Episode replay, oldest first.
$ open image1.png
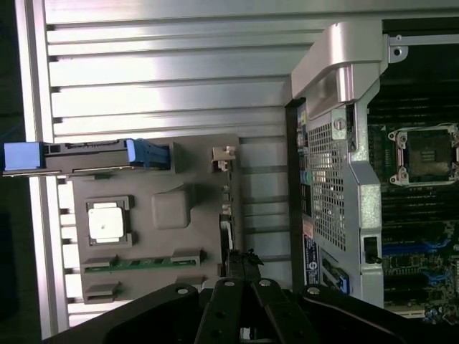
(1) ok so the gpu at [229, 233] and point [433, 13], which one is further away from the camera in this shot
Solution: I'd go with point [433, 13].
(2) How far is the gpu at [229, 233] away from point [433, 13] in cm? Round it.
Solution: Just about 39 centimetres.
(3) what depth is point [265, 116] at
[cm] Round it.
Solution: Maybe 37 centimetres.
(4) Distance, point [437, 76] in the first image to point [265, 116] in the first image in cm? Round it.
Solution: That's roughly 20 centimetres.
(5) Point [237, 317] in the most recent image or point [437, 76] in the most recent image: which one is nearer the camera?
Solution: Point [237, 317] in the most recent image is in front.
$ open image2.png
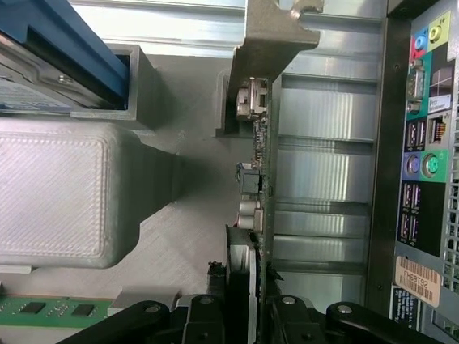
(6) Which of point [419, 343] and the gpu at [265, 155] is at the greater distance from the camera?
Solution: Farther: the gpu at [265, 155]
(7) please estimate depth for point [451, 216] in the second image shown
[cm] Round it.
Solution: Close to 15 centimetres.
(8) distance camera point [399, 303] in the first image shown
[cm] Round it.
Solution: Somewhere near 36 centimetres.
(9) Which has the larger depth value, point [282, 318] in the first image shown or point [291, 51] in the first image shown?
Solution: The farther one is point [291, 51] in the first image shown.
